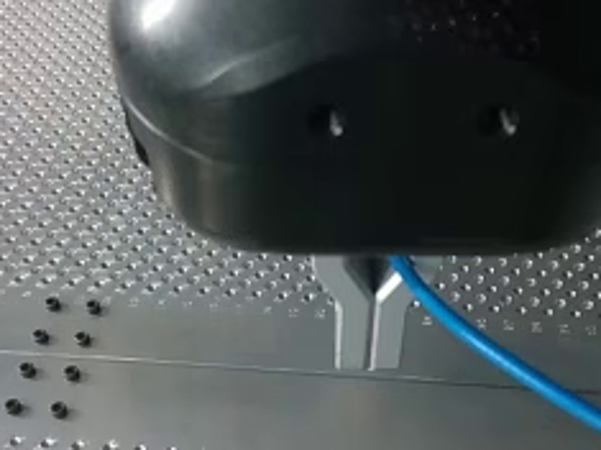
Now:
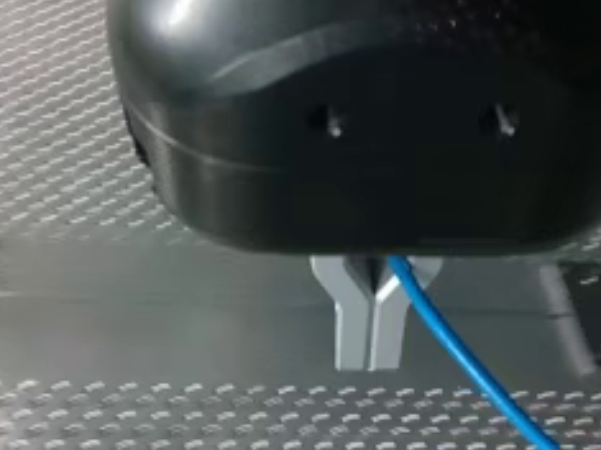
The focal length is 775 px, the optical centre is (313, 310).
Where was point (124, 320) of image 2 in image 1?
[214, 385]
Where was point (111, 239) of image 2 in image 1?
[211, 305]
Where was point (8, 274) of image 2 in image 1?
[115, 338]
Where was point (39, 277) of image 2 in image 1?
[142, 341]
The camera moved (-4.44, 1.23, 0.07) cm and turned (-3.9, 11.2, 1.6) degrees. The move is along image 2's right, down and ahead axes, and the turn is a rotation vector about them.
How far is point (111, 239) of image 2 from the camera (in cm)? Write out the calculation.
In image 1: (211, 305)
Lens distortion: small
With the camera's turn undone = (211, 305) rotated by (3.9, -11.2, -1.6) degrees = (49, 256)
Shift in x = 49 - 111 = -62 px
Pixels from centre = 49 - 313 = -264 px
Depth = (focal length * move right - pixels from centre * move ahead) / shift = (775 * (-4.44) - (-264) * 0.07) / (-62) = (-3441 - (-18.48)) / (-62) = -3422.52 / (-62) = 55.2 cm
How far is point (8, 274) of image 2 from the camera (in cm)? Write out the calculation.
In image 1: (115, 338)
Lens distortion: small
With the camera's turn undone = (115, 338) rotated by (3.9, -11.2, -1.6) degrees = (-57, 293)
Shift in x = -57 - 8 = -65 px
Pixels from centre = -57 - 313 = -370 px
Depth = (focal length * move right - pixels from centre * move ahead) / shift = (775 * (-4.44) - (-370) * 0.07) / (-65) = (-3441 - (-25.9)) / (-65) = -3415.1 / (-65) = 52.5 cm
